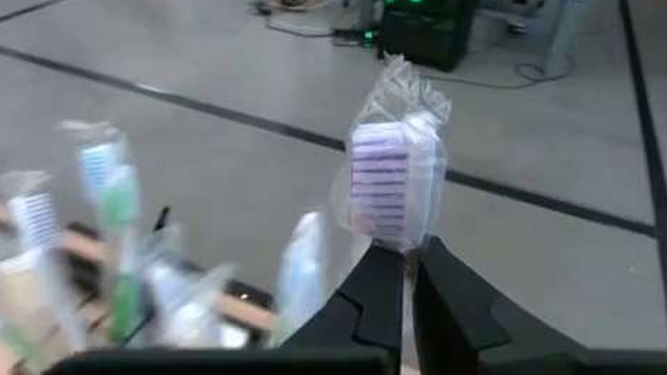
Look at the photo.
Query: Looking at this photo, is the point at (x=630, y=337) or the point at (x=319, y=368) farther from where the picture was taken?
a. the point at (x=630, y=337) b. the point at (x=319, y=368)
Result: a. the point at (x=630, y=337)
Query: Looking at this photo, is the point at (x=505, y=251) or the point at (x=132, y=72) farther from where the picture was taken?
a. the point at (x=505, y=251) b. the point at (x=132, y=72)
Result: b. the point at (x=132, y=72)
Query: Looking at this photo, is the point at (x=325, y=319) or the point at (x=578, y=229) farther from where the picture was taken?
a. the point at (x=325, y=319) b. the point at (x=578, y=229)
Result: b. the point at (x=578, y=229)
